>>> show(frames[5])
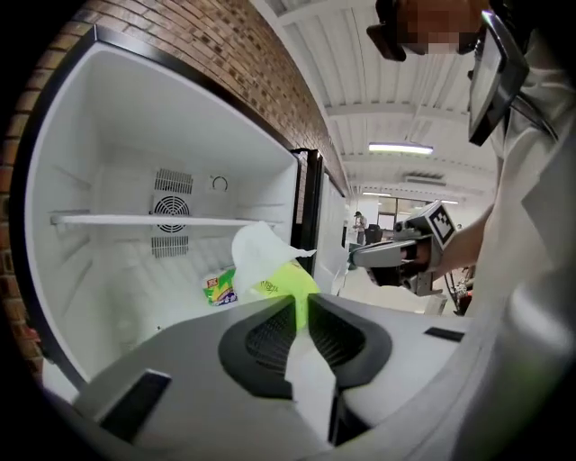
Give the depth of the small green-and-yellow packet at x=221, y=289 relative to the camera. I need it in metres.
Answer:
0.333 m.
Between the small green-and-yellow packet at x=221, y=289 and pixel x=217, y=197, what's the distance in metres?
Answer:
0.260 m.
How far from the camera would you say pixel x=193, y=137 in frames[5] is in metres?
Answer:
0.173 m.
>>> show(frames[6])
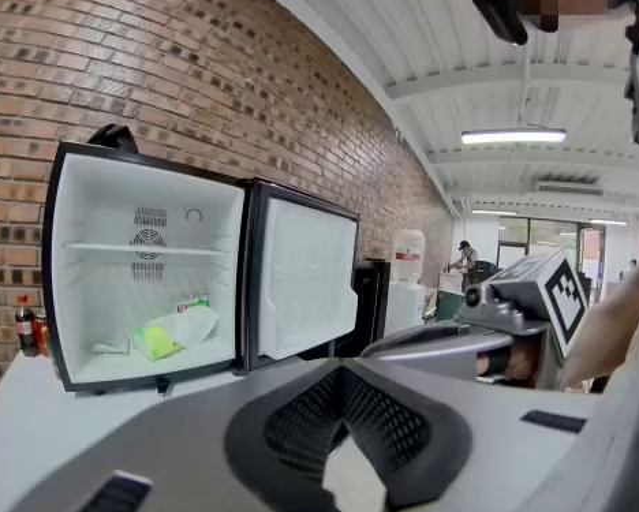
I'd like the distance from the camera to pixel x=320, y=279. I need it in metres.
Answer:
0.622 m.
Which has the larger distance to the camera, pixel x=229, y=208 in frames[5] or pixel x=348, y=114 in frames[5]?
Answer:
Pixel x=348, y=114 in frames[5].
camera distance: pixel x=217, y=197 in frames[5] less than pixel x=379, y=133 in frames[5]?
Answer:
Yes.
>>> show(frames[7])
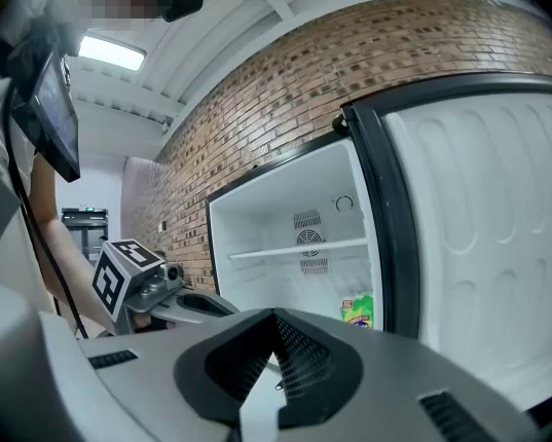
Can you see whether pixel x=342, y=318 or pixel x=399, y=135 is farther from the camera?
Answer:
Pixel x=342, y=318.
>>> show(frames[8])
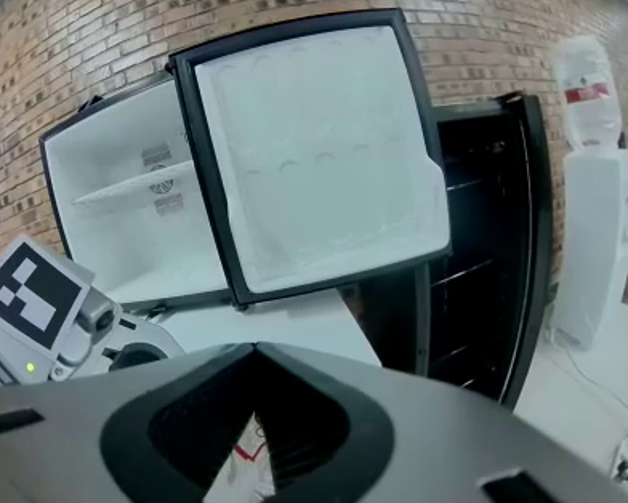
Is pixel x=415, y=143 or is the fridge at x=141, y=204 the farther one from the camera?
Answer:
The fridge at x=141, y=204.
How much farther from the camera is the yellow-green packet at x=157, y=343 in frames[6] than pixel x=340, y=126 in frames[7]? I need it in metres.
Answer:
0.185 m.
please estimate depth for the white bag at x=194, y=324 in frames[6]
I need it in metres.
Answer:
0.484 m.
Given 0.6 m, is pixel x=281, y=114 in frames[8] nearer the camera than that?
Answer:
Yes.
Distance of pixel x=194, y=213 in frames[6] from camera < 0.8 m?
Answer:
Yes.
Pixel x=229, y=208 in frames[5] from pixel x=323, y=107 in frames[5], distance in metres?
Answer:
1.947 m.
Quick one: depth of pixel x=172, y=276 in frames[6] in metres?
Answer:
0.542 m.
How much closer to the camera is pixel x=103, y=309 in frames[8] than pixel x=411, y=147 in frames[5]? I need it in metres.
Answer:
1.511 m.
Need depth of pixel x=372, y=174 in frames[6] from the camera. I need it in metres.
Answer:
1.586 m.
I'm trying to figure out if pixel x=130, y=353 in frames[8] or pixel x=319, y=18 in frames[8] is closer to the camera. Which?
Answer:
Pixel x=130, y=353 in frames[8].
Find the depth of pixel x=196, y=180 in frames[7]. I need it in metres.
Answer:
1.095 m.
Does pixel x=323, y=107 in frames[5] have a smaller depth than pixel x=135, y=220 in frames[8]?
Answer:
No.
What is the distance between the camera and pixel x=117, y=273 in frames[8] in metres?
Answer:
0.520 m.
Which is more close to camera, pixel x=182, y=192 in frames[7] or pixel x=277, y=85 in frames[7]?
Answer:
Pixel x=277, y=85 in frames[7].
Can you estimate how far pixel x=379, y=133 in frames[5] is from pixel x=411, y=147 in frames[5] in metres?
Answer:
0.699 m.
